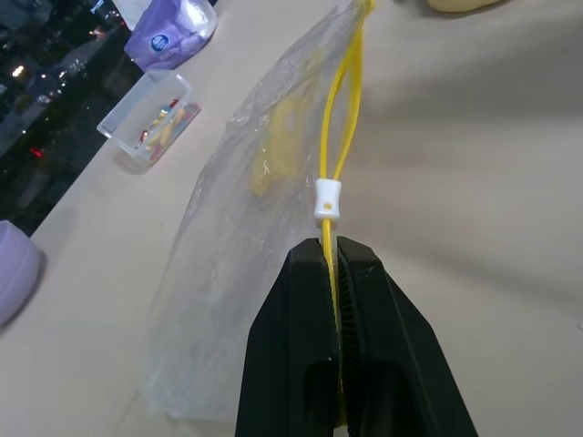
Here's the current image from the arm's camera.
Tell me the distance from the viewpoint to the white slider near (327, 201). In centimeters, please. Its depth is about 9.7 cm.
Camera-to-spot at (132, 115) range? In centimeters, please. Depth: 45.3 cm.
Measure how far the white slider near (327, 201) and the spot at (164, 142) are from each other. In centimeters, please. 34.7 cm or so.
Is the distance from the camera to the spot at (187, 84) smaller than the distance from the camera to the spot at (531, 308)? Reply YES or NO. NO
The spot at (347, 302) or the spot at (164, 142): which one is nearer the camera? The nearer one is the spot at (347, 302).
